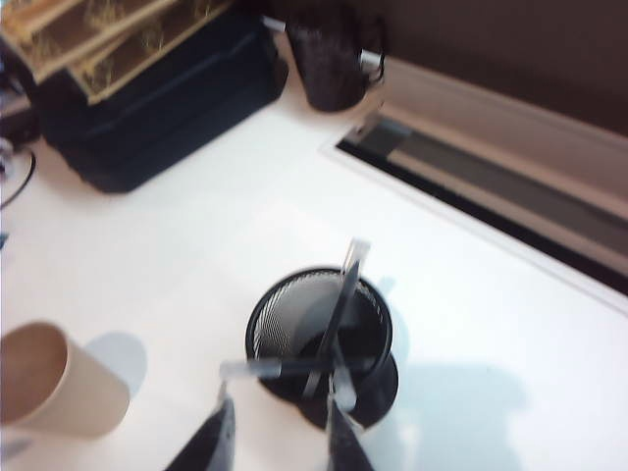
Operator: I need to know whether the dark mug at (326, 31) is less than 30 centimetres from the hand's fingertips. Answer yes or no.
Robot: no
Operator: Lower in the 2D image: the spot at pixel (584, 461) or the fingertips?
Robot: the spot at pixel (584, 461)
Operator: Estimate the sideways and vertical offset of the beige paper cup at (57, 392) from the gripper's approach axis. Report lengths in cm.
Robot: 16.2 centimetres left, 15.4 centimetres down
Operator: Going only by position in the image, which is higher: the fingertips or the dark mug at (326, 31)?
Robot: the dark mug at (326, 31)
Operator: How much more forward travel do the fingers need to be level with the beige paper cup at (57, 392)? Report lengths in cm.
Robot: 12.6 centimetres
